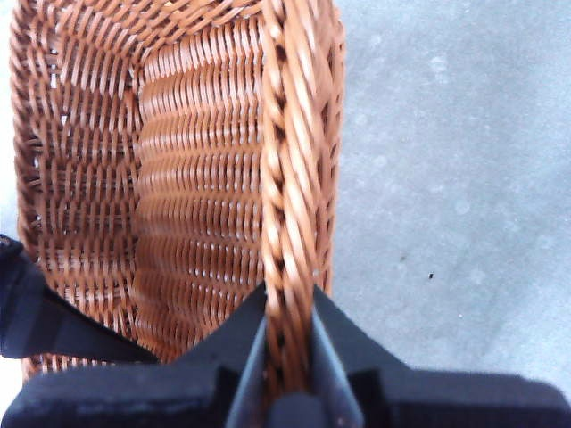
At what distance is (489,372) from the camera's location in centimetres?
29.7

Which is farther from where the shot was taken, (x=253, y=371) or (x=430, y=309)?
(x=430, y=309)

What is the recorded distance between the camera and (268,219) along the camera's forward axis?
0.326 feet

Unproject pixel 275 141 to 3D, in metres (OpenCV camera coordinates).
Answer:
(-0.004, -0.018, 0.100)

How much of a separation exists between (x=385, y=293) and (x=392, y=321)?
2.2cm

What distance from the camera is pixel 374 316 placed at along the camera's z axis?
32.3 centimetres

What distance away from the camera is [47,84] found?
20.6 centimetres

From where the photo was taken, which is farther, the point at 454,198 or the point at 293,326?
the point at 454,198

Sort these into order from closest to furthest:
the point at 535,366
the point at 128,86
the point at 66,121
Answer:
the point at 66,121 < the point at 128,86 < the point at 535,366

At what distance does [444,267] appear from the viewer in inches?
12.35

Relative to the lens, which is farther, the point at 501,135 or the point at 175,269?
the point at 501,135

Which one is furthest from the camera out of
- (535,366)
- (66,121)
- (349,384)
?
(535,366)

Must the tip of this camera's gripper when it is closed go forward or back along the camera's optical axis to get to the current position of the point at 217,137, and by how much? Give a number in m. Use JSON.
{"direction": "forward", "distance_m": 0.059}

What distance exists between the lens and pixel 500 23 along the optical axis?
0.328 metres

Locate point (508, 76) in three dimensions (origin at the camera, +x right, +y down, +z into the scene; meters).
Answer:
(0.171, -0.108, 0.321)

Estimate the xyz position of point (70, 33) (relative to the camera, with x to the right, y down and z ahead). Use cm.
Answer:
(-11.3, -9.1, 20.5)

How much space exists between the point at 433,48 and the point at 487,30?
0.044 metres

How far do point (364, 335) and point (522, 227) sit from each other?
0.856ft

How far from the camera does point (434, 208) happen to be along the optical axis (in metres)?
0.321

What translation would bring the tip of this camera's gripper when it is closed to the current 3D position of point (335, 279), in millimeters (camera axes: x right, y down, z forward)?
(35, 30, 201)

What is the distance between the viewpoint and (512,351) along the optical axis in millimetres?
294

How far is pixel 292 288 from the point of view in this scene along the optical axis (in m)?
0.098

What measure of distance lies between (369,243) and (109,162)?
0.669 ft

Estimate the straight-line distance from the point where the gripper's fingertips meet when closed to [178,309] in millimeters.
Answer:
88

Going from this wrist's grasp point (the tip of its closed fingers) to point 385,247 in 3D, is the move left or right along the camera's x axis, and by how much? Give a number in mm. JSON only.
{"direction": "right", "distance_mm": 76}

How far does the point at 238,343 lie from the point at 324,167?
0.201 feet

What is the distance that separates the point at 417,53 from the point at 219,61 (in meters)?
0.214
